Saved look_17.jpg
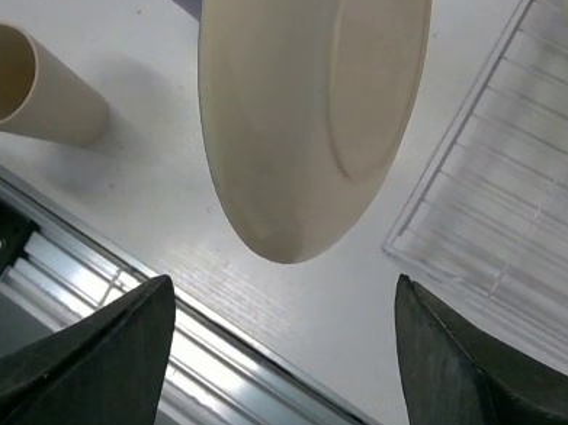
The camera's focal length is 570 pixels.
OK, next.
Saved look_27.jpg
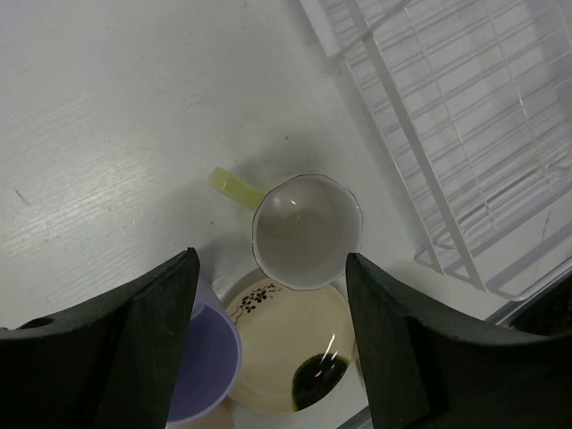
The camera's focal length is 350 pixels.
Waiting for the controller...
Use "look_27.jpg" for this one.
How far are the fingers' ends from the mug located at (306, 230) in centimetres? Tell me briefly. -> About 19.2 cm from the mug located at (306, 230).
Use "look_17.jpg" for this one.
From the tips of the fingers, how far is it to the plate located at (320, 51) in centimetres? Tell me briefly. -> I estimate 6.1 cm.
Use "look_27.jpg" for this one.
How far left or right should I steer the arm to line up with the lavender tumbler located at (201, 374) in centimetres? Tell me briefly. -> 5.5 cm left or so.
